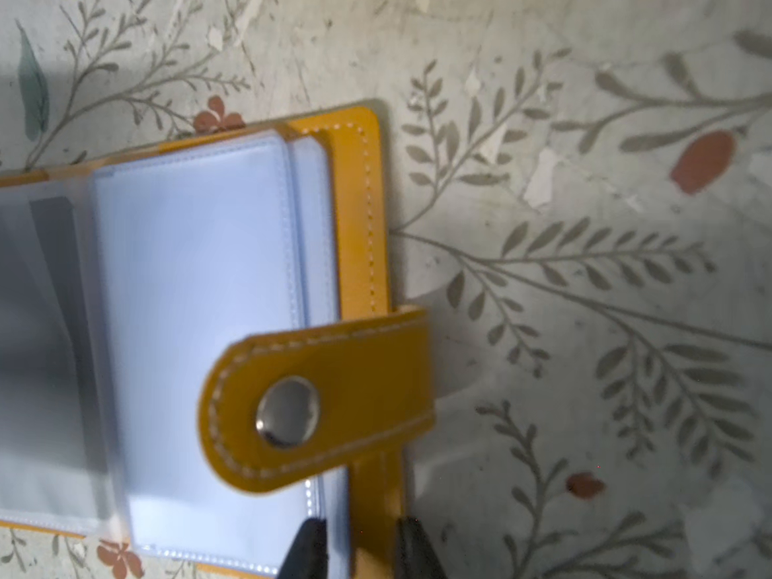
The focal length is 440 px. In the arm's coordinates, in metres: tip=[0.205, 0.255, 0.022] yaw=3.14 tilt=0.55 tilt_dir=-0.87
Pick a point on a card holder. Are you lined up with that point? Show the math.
Card holder: at (289, 178)
Spot straight below the gripper: (368, 527)
Error right in the picture: about -0.015 m
Error up in the picture: about 0.073 m
Picture right, in the arm's axes = (cos(yaw), sin(yaw)) = (cos(3.14), sin(3.14)) = (-1.000, 0.002)
Picture up, in the arm's axes = (-sin(yaw), cos(yaw)) = (-0.002, -1.000)
Move = error right * picture right + error up * picture up = -0.015 * (-1.000, 0.002) + 0.073 * (-0.002, -1.000) = (0.015, -0.073) m
Target = tip + move = (0.205, 0.255) + (0.015, -0.073) = (0.220, 0.182) m
Length of the move = sqrt(0.015^2 + (-0.073)^2) = 0.075 m
Lined up (within 0.02 m)? 0.075 >= 0.02, so no
